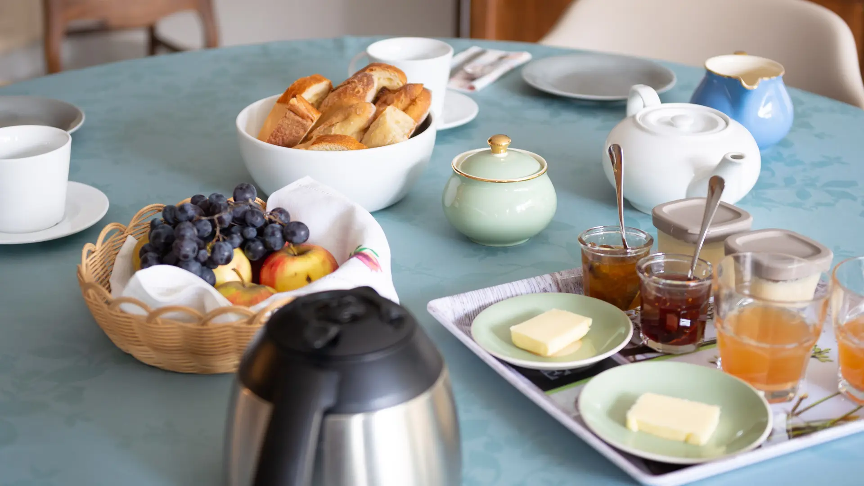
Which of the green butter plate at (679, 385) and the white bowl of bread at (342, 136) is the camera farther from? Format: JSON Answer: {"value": "white bowl of bread"}
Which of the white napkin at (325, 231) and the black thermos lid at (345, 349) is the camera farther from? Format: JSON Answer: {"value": "white napkin"}
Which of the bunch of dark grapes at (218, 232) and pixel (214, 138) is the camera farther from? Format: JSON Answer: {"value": "pixel (214, 138)"}
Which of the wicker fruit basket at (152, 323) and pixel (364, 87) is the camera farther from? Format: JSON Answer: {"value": "pixel (364, 87)"}
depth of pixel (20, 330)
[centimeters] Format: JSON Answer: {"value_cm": 108.8}
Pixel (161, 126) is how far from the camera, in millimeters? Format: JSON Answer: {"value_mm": 1583}
